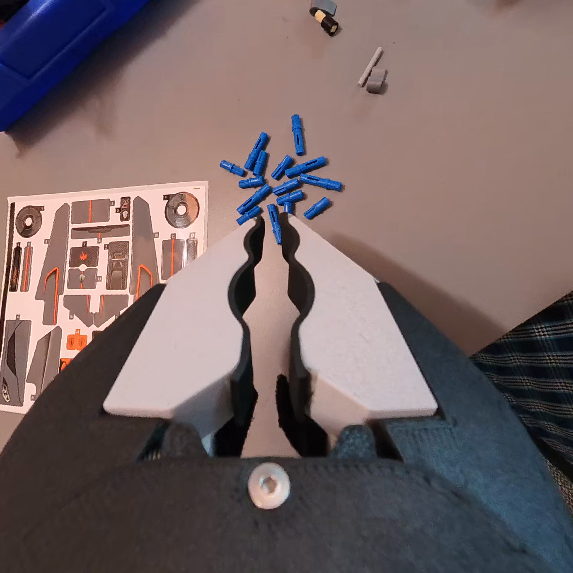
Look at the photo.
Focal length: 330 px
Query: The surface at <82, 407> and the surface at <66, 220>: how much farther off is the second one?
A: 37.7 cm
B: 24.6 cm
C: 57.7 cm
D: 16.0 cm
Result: D
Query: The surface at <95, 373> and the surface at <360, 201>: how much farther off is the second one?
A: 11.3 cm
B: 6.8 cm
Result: A
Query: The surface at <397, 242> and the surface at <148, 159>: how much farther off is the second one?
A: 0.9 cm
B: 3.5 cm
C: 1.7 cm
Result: B
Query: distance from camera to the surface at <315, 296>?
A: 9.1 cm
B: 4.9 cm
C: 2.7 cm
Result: A
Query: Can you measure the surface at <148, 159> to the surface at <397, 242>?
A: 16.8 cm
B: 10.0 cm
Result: A
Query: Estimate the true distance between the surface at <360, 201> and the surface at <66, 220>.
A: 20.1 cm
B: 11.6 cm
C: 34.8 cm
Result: A
